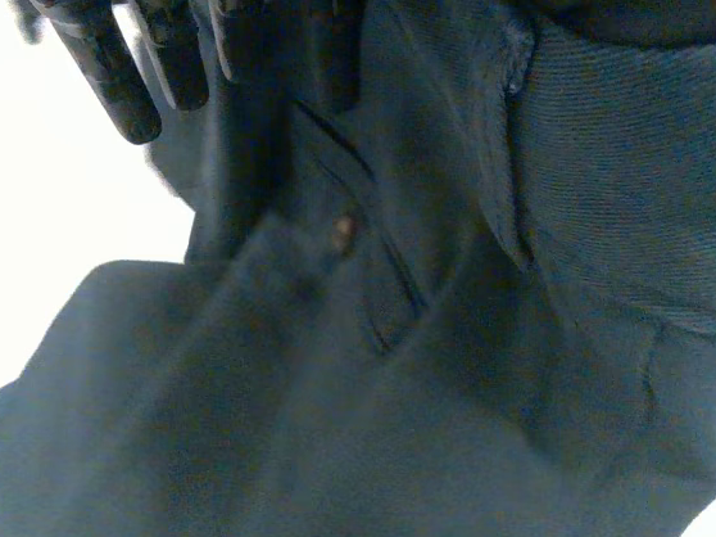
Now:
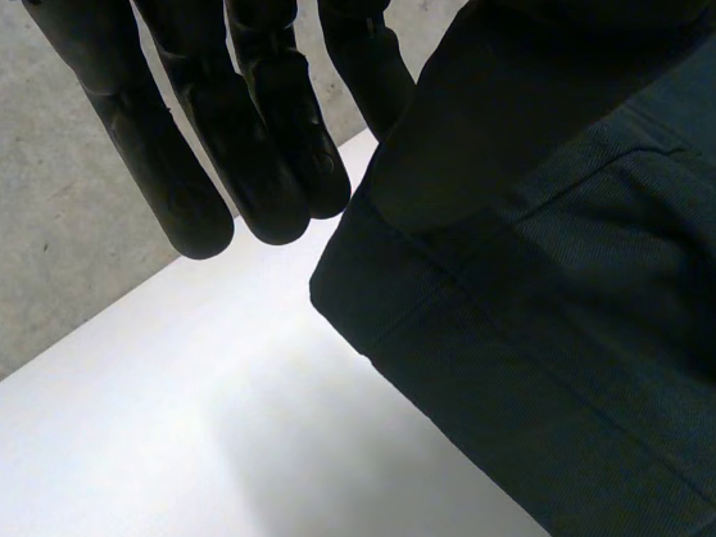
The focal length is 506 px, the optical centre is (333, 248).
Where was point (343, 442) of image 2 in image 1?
out of view
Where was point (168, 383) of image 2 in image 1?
out of view
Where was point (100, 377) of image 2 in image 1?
out of view
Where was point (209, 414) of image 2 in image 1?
out of view
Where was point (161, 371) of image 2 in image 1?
out of view
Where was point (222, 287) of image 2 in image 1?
out of view
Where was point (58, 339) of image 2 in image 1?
out of view
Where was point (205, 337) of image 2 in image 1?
out of view
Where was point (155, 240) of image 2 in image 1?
out of view
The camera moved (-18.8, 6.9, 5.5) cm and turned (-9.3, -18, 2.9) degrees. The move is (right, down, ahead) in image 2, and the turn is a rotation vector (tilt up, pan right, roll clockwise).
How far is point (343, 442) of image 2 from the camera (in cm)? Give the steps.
Match in image 1: out of view, so can't triangulate
Depth by eye ≈ 27.1 cm
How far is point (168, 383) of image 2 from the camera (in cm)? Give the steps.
Match in image 1: out of view, so can't triangulate
Depth by eye ≈ 40.4 cm
